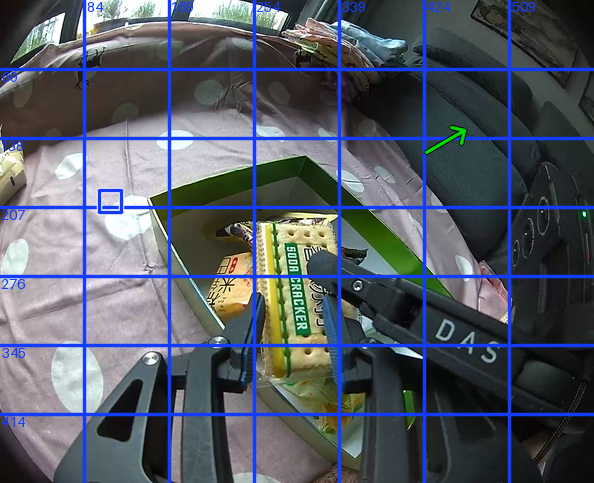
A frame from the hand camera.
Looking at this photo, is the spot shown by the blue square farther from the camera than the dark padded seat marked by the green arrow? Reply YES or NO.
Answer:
NO
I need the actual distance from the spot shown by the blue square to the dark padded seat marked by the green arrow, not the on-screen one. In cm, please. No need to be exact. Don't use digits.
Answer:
ninety centimetres
